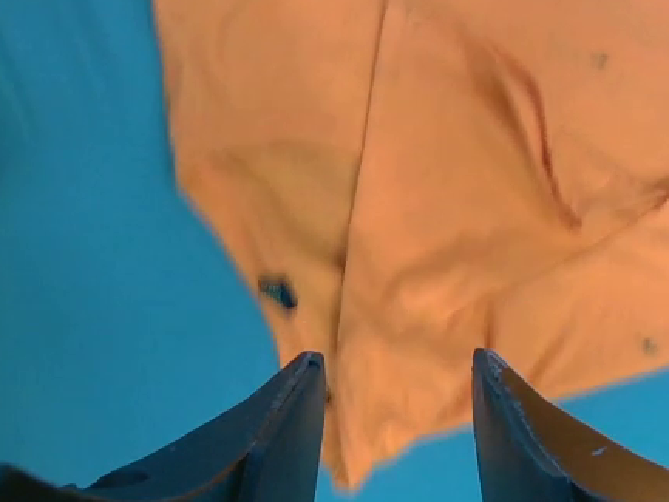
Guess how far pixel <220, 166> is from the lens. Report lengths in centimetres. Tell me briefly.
Pixel <220, 166> sits 31.0 centimetres from the camera.

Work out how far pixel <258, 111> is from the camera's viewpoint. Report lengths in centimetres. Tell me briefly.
From the lens, pixel <258, 111> is about 31.1 centimetres away.

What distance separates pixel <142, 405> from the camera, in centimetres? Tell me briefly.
The estimated depth of pixel <142, 405> from the camera is 31.3 centimetres.

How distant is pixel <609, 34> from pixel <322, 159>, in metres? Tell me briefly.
Pixel <322, 159> and pixel <609, 34> sit about 0.173 metres from each other.

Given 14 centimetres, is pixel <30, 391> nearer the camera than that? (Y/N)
N

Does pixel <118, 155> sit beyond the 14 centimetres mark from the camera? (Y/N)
Y

